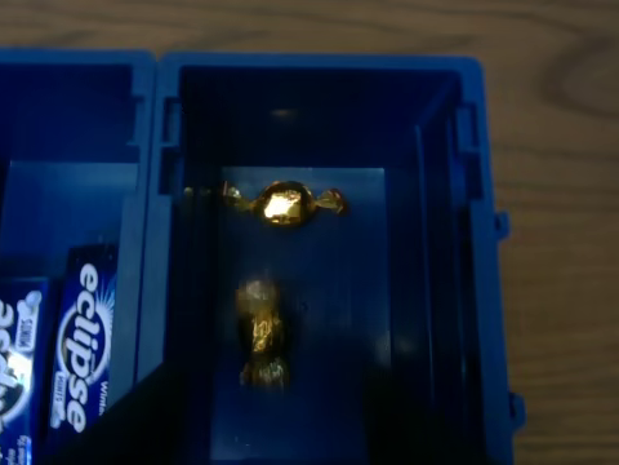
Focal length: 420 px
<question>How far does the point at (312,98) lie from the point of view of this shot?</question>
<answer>About 145 millimeters</answer>
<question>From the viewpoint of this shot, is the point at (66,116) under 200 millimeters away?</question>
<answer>Yes</answer>
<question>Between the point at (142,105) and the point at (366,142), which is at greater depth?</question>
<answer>The point at (366,142)</answer>
